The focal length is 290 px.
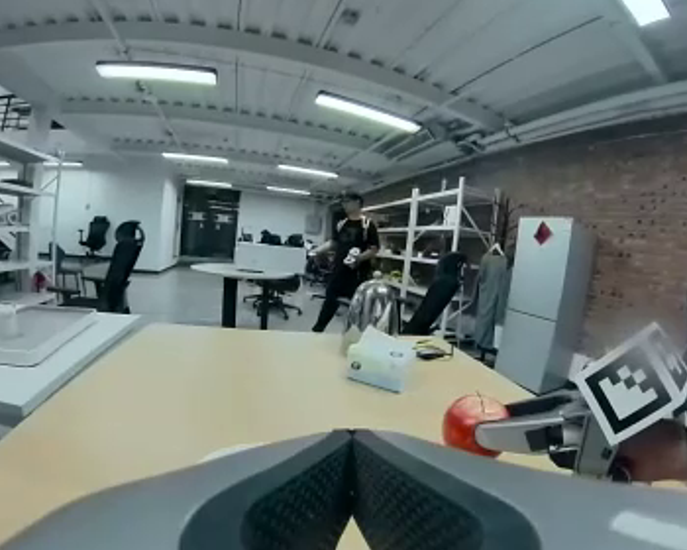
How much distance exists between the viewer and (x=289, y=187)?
5163mm

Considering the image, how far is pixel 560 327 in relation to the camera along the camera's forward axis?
2.099 metres

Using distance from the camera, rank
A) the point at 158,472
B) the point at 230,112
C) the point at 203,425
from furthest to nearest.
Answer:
the point at 230,112
the point at 203,425
the point at 158,472

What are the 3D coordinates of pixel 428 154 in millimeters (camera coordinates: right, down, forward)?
(1260, -1805, 4159)

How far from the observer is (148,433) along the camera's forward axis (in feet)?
1.165

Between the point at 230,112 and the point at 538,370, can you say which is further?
the point at 230,112

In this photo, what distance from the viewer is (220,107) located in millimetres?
3657

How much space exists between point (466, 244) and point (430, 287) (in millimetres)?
2629

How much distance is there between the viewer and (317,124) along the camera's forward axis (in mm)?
4160

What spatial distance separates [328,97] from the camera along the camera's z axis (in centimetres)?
262.8

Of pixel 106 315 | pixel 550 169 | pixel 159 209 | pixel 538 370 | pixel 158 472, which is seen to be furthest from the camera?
pixel 159 209

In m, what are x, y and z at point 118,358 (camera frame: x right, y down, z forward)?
(-0.508, 0.183, 0.560)

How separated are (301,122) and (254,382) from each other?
14.220 feet

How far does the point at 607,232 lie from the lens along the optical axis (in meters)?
2.118

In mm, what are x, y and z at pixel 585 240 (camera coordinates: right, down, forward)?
(2069, -316, 2111)

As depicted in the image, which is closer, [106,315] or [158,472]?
[158,472]

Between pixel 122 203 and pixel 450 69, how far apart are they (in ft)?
18.102

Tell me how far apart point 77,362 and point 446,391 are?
810 mm

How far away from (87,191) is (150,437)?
623.3 cm

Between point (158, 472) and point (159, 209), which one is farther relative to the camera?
point (159, 209)

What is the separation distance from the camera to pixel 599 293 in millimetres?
2167

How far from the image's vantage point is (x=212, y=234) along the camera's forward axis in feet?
16.328

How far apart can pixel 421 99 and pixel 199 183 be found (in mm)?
3893
